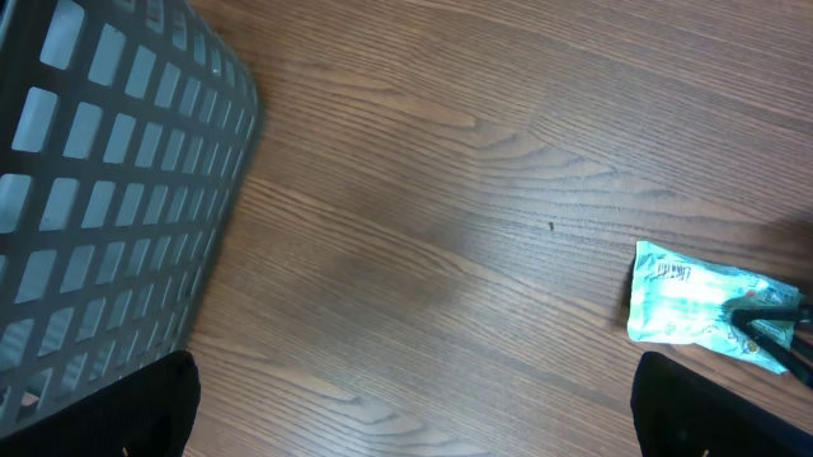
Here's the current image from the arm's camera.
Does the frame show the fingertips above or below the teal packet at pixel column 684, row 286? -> Below.
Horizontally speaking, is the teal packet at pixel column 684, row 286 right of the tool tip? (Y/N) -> Y.
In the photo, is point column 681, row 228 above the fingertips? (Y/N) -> Y.
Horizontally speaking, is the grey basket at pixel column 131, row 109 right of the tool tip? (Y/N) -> N.
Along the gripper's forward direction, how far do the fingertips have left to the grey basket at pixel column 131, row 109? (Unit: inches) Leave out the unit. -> 6.0
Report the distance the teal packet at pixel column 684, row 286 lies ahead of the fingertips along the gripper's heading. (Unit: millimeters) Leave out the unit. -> 213
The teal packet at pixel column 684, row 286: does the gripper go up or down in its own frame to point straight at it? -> down
